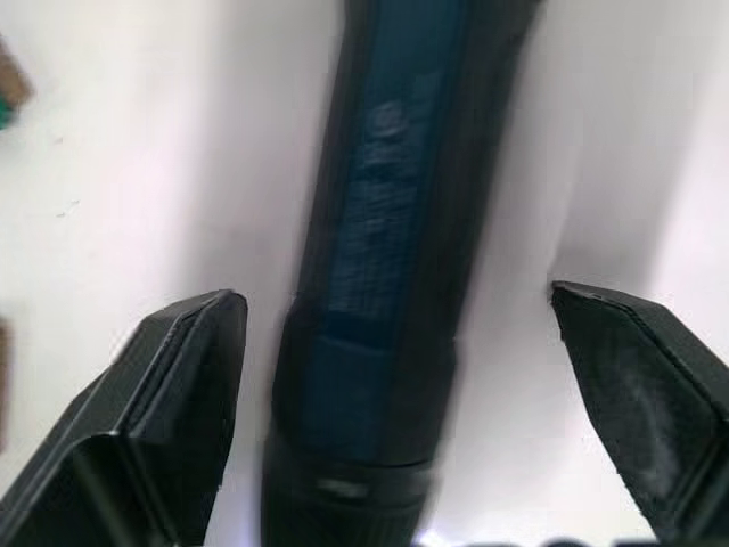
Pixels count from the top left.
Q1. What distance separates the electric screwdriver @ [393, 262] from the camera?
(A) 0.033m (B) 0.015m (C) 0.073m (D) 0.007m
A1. (C) 0.073m

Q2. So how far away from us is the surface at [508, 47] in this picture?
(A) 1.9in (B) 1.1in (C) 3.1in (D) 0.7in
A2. (C) 3.1in

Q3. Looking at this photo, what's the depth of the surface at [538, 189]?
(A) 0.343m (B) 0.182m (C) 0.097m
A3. (C) 0.097m

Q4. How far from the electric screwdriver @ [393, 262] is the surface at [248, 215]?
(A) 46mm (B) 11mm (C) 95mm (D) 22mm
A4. (A) 46mm

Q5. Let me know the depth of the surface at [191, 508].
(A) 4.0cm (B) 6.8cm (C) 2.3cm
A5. (B) 6.8cm

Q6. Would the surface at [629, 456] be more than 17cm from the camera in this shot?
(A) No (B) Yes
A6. (A) No

